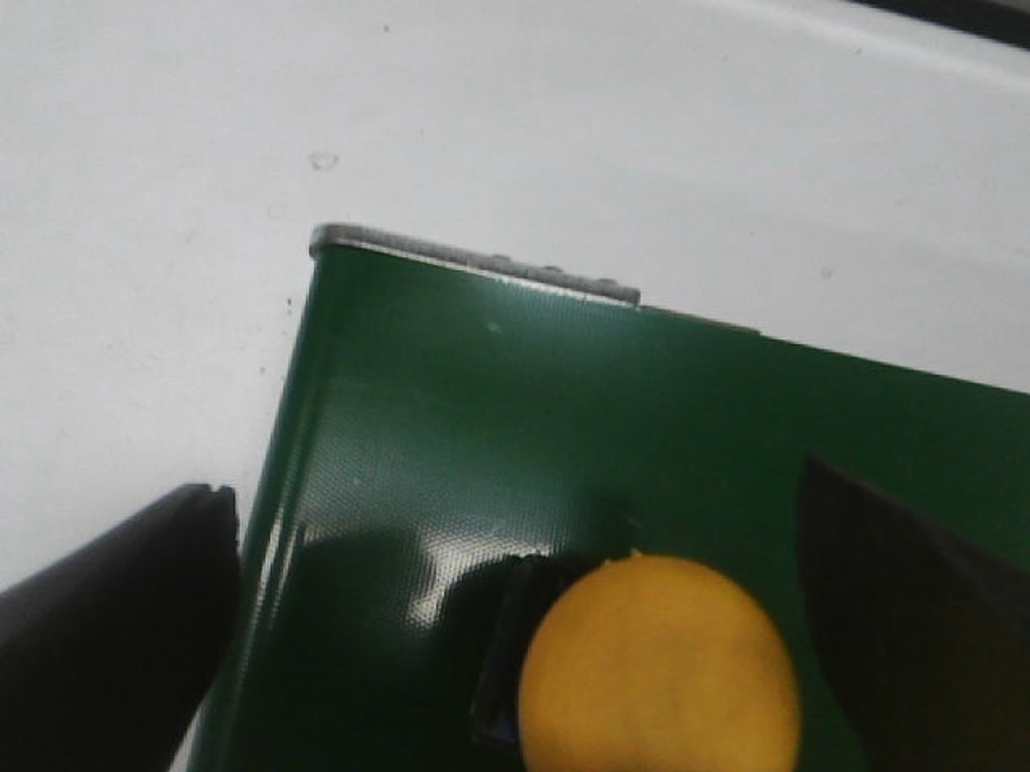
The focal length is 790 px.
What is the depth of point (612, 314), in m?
0.192
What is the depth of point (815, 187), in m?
0.295
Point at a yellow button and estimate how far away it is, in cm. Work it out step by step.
Pixel: (660, 669)
Edge pixels: (523, 661), (791, 661)
Size in pixels = 791 - 523 = 268 px
Real size ≈ 3.8 cm
Depth = focal length · real size / size in pixels = 790 · 3.8 / 268 = 11.2 cm
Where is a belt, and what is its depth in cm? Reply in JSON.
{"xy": [483, 417], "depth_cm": 18.1}
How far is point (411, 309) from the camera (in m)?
0.184
